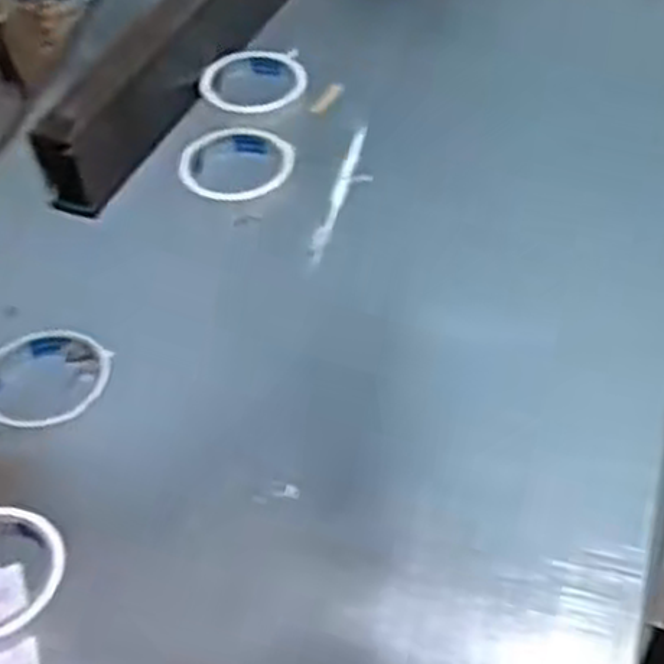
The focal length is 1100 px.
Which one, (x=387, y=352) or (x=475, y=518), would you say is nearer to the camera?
(x=475, y=518)

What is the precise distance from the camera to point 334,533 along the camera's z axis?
71.4cm

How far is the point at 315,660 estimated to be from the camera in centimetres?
64.4

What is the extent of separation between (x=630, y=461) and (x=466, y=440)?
0.114 meters

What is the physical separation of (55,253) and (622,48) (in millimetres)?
560

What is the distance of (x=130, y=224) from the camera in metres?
0.929

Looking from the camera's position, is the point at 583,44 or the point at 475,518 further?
the point at 583,44

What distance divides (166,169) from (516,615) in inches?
19.84

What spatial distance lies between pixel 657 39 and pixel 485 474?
1.744 ft

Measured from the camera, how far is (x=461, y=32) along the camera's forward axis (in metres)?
1.107

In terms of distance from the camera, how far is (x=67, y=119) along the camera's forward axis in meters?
0.890

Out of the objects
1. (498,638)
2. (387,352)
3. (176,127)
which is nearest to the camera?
(498,638)

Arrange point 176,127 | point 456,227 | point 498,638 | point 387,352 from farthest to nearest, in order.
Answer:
1. point 176,127
2. point 456,227
3. point 387,352
4. point 498,638

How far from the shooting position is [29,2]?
239.7 centimetres

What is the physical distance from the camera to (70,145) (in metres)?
0.887

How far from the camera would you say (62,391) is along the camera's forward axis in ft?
2.655

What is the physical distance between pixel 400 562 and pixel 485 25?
0.630 meters

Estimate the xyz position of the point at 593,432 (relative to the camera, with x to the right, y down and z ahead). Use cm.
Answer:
(18.2, 7.0, 74.8)

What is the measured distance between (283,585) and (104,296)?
1.007 feet

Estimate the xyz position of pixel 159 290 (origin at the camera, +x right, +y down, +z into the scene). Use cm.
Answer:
(-13.0, -3.2, 87.0)

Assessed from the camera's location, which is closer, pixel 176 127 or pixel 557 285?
pixel 557 285

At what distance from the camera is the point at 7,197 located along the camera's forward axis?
929mm

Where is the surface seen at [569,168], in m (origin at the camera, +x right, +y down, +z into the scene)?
(0.206, -0.143, 0.938)
